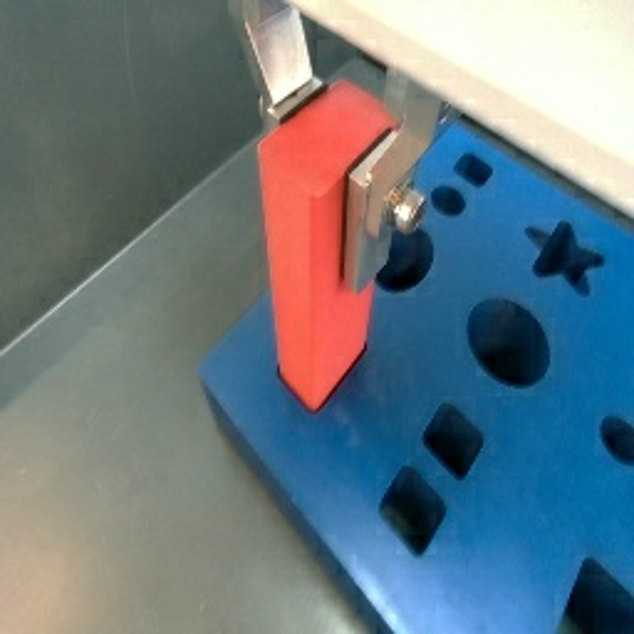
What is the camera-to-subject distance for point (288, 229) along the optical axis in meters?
0.12

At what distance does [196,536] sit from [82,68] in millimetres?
228

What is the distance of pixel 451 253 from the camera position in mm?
228

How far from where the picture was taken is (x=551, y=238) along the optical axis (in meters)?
0.24

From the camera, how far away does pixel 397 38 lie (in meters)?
0.07

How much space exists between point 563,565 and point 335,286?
0.413 feet

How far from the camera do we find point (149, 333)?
26.2 cm

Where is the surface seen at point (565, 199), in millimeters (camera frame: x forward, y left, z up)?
(249, -166, 57)

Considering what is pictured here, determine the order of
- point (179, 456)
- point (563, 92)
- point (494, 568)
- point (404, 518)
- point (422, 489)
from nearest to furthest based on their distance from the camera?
point (563, 92) < point (494, 568) < point (422, 489) < point (404, 518) < point (179, 456)

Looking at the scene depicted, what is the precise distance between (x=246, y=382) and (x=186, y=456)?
0.06 metres

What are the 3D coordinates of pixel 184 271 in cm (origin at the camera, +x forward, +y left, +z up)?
(28.7, 9.3, 2.5)

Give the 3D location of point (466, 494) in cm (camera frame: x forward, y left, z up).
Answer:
(16.7, -6.8, -5.8)

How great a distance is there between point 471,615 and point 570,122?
140 mm

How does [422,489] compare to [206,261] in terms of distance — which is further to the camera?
[206,261]

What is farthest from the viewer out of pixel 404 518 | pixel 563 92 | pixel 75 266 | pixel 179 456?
pixel 75 266

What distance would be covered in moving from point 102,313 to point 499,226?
0.877ft

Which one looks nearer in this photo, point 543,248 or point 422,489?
point 422,489

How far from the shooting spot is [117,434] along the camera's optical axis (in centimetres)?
23.0

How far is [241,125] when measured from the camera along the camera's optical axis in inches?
13.47

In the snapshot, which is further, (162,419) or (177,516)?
(162,419)

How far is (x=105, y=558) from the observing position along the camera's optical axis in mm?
200

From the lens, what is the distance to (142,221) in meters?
0.30

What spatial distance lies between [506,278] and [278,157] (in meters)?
0.16
